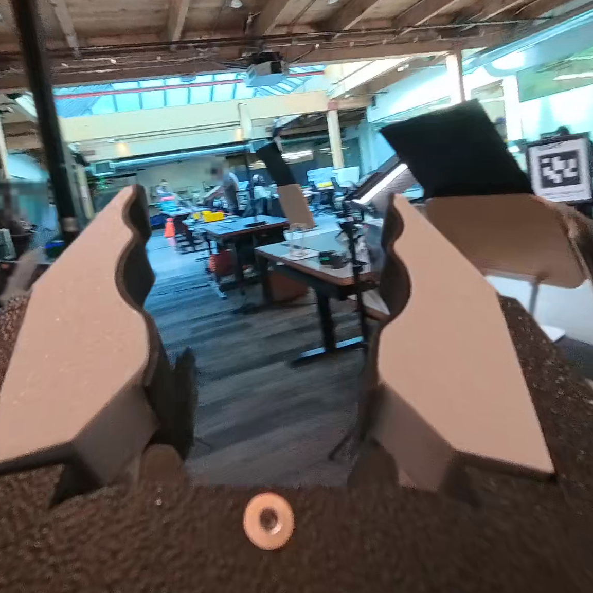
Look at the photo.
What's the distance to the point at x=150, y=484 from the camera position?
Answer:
58 mm.
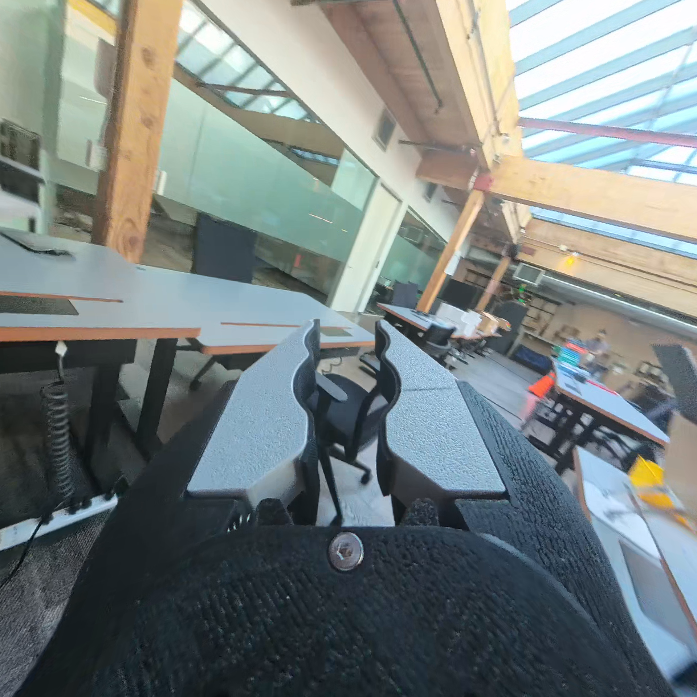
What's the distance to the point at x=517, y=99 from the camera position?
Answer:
4511 mm.
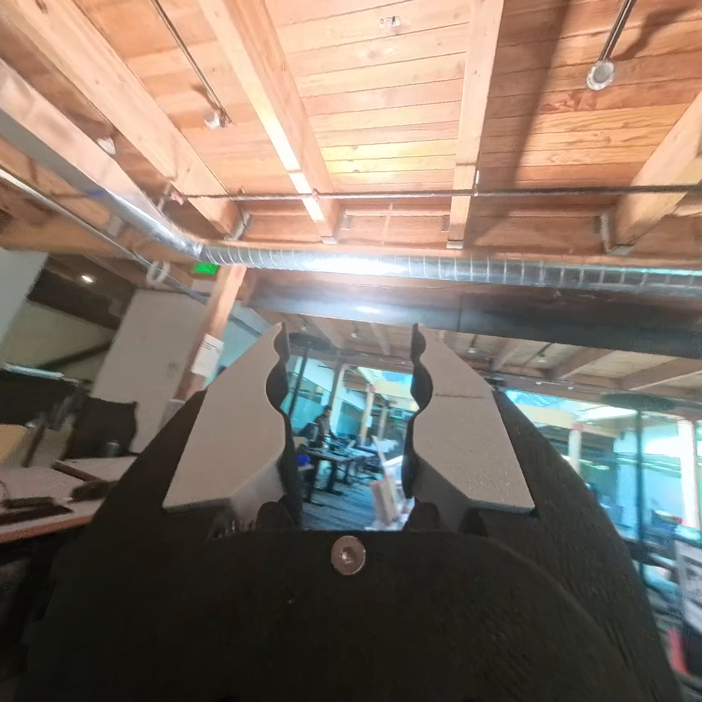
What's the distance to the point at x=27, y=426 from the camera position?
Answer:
1132 mm.
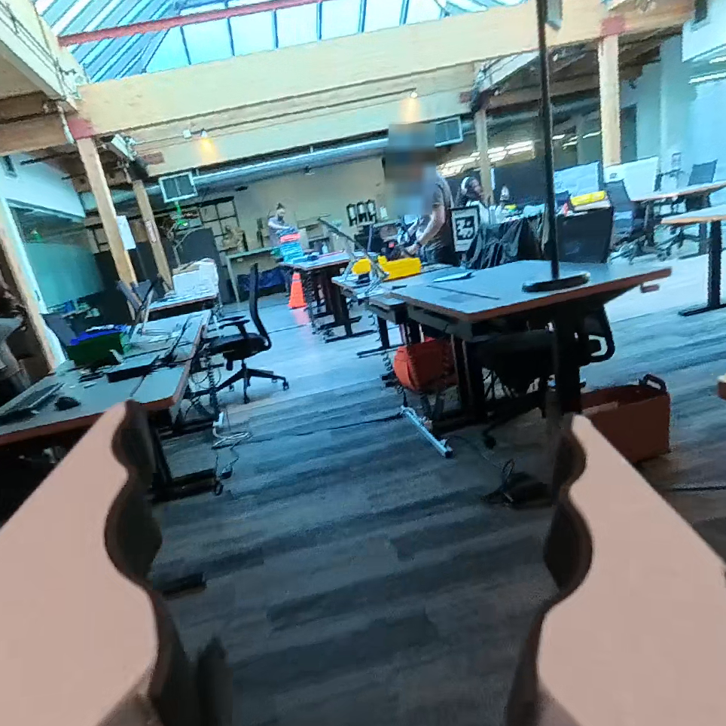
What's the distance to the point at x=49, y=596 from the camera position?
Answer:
76 mm.
